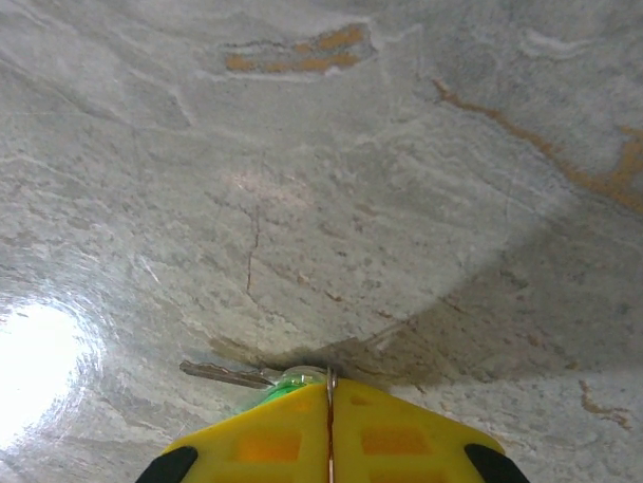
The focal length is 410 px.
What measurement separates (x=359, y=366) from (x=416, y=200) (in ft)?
0.138

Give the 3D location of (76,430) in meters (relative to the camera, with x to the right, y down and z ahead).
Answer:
(-0.082, 0.063, 0.137)

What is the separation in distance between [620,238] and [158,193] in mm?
83

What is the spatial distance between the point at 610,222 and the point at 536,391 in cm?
4.0

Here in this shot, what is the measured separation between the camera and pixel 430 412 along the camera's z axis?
7.4 centimetres

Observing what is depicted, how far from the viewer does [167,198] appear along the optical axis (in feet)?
0.273

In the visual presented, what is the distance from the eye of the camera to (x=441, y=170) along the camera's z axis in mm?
67

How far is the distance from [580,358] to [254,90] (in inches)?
3.07

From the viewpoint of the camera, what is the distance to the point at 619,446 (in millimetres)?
86

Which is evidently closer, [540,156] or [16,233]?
[540,156]

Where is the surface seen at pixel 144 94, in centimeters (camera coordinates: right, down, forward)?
(-3.1, -2.6, 7.3)

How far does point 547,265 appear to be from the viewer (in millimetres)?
71

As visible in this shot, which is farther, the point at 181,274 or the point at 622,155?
the point at 181,274

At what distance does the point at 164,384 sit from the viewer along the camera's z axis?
11.3cm

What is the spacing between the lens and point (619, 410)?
0.082m

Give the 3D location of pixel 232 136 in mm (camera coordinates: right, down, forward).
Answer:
(-16, -18, 73)

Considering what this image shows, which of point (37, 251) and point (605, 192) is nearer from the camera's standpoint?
point (605, 192)

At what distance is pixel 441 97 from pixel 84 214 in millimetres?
77

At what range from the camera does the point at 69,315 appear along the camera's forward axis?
109mm

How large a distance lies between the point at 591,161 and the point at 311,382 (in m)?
0.070

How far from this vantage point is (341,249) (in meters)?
0.079
